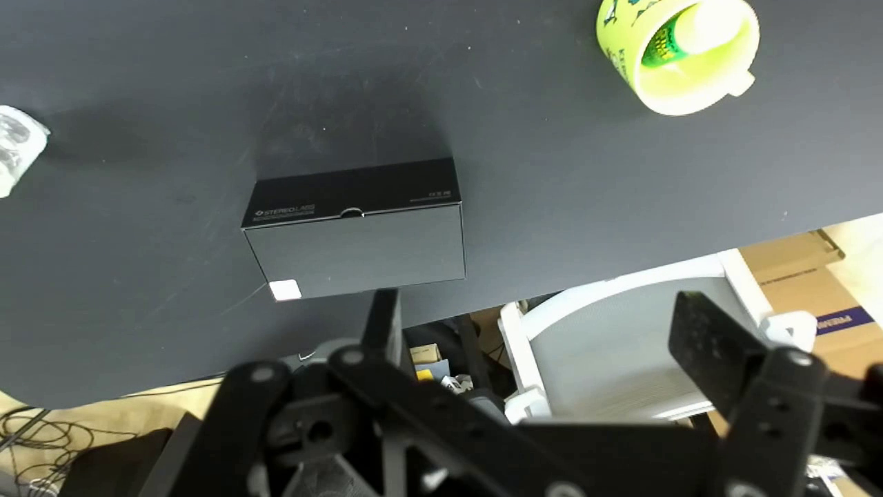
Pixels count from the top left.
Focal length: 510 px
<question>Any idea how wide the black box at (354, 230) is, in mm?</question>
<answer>122 millimetres, roughly.</answer>
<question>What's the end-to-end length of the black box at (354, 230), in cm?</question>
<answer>Around 19.7 centimetres long.</answer>
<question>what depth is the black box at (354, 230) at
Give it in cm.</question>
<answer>It's roughly 46.6 centimetres from the lens.</answer>
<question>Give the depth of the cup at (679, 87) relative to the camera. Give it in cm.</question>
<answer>Roughly 39.7 centimetres from the viewpoint.</answer>
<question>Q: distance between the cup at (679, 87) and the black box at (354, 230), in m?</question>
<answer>Just about 0.297 metres.</answer>
